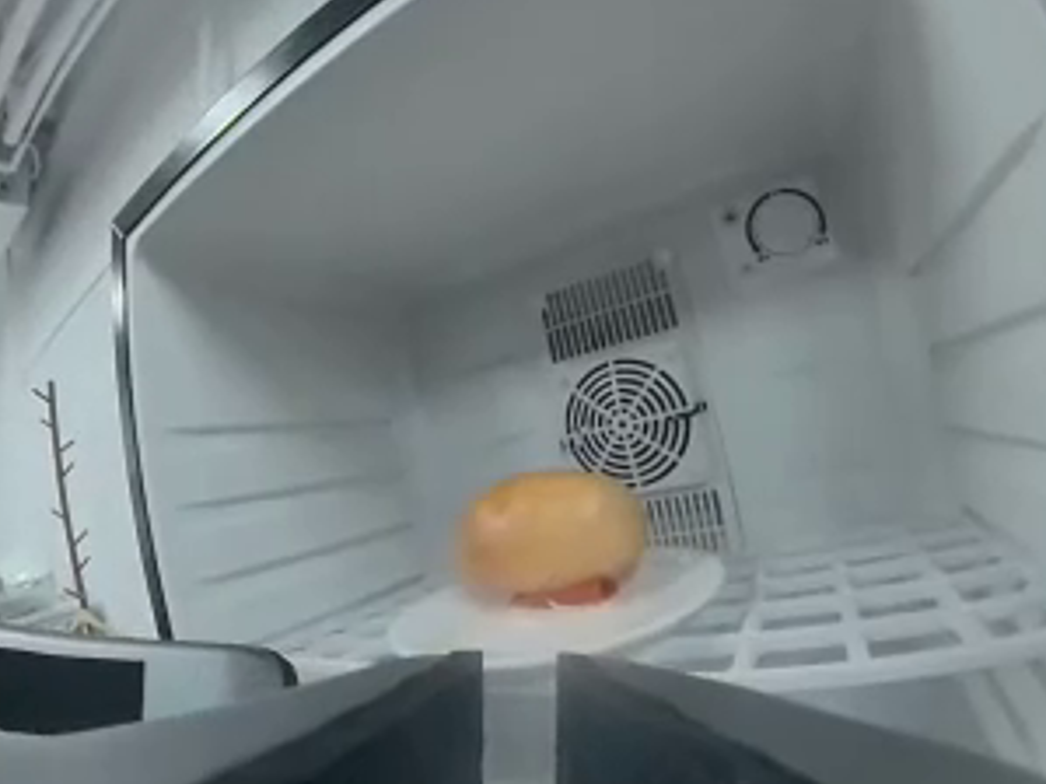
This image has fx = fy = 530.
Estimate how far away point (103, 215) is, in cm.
173.6
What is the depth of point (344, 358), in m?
0.361
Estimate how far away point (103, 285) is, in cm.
170.2
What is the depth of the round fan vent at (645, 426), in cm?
33.5
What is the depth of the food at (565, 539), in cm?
24.1
